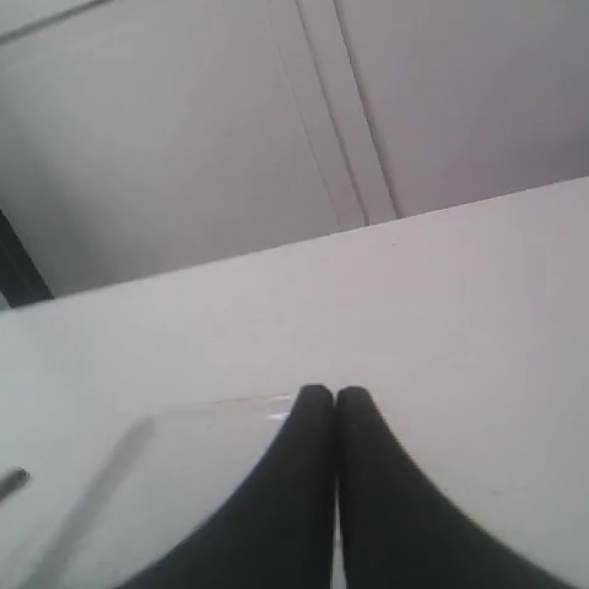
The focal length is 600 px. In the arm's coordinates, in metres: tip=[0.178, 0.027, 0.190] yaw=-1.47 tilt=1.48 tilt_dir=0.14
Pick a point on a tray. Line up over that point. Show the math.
Tray: at (184, 480)
Going straight down, the gripper lands: below the image
Error right in the image ≈ -0.182 m
Error up in the image ≈ 0.237 m
Image right, in the arm's axes = (cos(yaw), sin(yaw)) = (cos(-1.47), sin(-1.47)) = (0.101, -0.995)
Image up, in the arm's axes = (-sin(yaw), cos(yaw)) = (0.995, 0.101)
Move = error right * image right + error up * image up = -0.182 * (0.101, -0.995) + 0.237 * (0.995, 0.101) = (0.217, 0.205) m
Target = tip + move = (0.178, 0.027) + (0.217, 0.205) = (0.395, 0.232) m
Distance to move = sqrt(0.217^2 + 0.205^2) = 0.299 m
Lined up already (within 0.02 m)? 0.299 >= 0.02, so no
